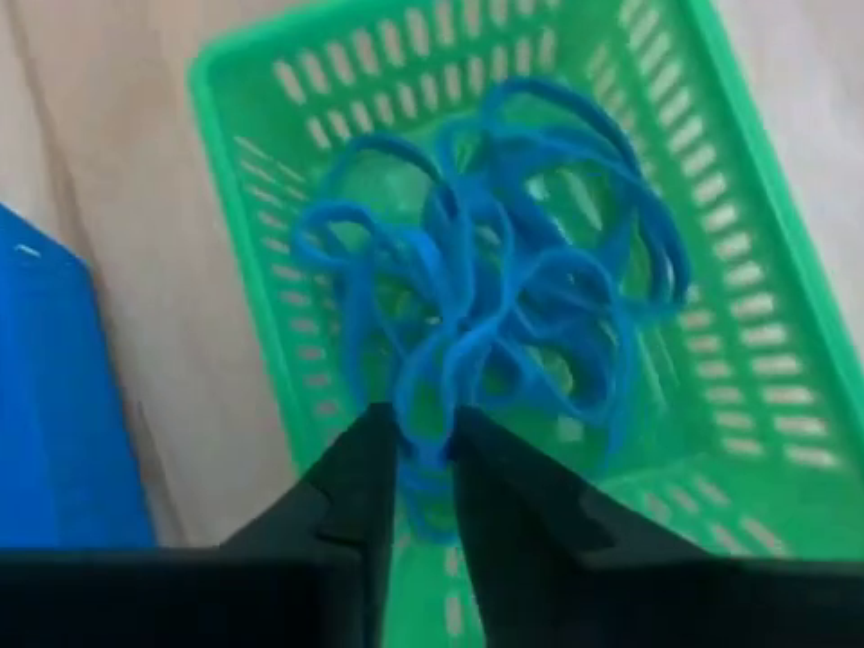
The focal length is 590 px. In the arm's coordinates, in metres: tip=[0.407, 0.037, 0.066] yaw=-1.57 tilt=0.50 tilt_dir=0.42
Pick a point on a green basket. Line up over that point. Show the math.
Green basket: at (803, 389)
Where the gripper would land: (458, 407)
Offset right in the image: about 0.076 m
Offset up in the image: about 0.007 m
Image right, in the arm's axes = (cos(yaw), sin(yaw)) = (cos(-1.57), sin(-1.57)) = (0.001, -1.000)
Image up, in the arm's axes = (-sin(yaw), cos(yaw)) = (1.000, 0.001)
Move = offset right * image right + offset up * image up = 0.076 * (0.001, -1.000) + 0.007 * (1.000, 0.001) = (0.007, -0.076) m
New position = tip + move = (0.407, 0.037) + (0.007, -0.076) = (0.414, -0.039) m
Distance to move = sqrt(0.007^2 + (-0.076)^2) = 0.076 m
Lined up to begin with (within 0.02 m)? 0.076 >= 0.02, so no
